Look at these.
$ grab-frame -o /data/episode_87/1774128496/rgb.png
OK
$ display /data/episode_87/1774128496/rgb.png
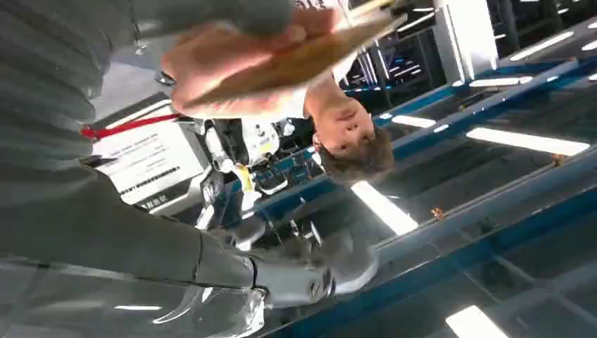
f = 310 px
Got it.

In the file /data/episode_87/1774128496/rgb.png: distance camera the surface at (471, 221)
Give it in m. Maybe 2.27 m.
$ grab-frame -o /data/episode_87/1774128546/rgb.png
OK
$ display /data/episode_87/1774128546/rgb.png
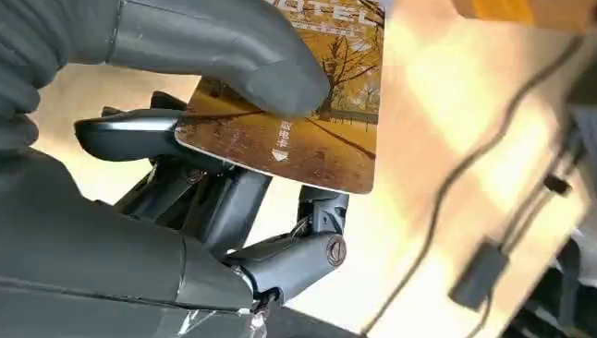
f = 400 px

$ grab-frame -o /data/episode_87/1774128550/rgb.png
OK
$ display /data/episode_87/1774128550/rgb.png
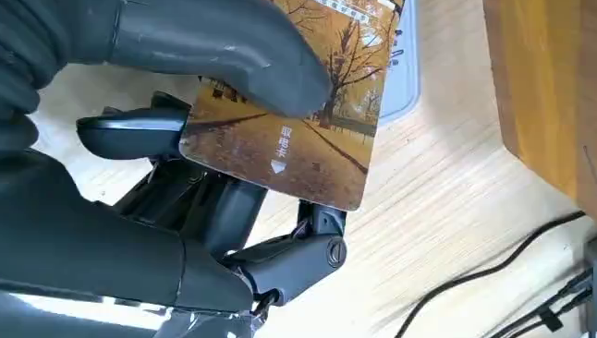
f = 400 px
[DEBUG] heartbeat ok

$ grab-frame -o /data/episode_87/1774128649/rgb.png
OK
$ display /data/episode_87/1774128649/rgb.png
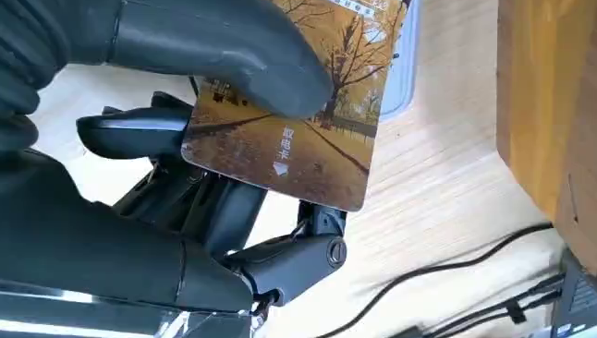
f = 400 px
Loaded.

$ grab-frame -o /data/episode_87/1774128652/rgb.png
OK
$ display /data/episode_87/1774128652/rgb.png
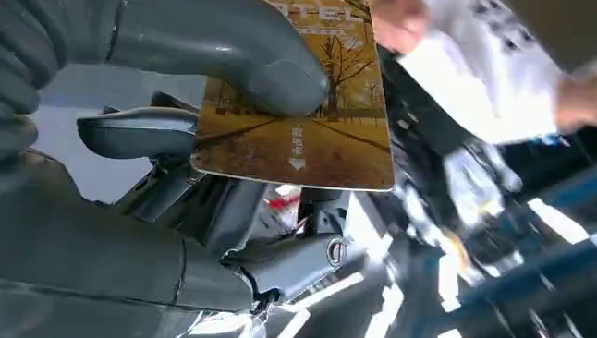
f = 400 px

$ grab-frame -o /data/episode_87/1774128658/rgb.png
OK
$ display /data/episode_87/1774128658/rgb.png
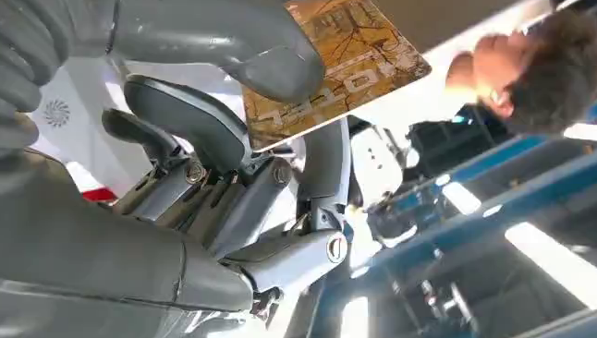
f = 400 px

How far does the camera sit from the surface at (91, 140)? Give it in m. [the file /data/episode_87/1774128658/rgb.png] Roughly 1.33 m.
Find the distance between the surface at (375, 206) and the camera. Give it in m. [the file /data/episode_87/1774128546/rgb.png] The depth is 0.28 m.
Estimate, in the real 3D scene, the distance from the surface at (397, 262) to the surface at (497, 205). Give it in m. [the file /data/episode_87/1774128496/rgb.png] approx 0.84 m
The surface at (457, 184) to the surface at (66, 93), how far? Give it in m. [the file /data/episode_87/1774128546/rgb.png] roughly 0.28 m
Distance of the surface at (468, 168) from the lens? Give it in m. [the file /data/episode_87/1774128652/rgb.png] The camera is 1.91 m from the surface at (468, 168).
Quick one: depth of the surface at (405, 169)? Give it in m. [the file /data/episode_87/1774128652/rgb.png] I'd say 2.11 m.
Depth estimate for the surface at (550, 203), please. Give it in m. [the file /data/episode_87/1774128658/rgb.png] About 3.56 m.
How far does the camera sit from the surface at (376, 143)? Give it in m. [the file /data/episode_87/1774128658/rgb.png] Looks like 1.98 m.
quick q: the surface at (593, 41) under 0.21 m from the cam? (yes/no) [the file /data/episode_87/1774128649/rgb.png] Yes.
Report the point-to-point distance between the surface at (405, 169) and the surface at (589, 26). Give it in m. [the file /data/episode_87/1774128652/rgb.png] I'd say 1.86 m.
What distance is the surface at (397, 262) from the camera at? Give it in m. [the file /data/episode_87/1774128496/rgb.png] It's roughly 2.34 m from the lens.
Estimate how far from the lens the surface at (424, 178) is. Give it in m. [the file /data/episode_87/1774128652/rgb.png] About 2.08 m.
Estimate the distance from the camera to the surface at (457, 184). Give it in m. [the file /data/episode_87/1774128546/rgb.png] 0.32 m.
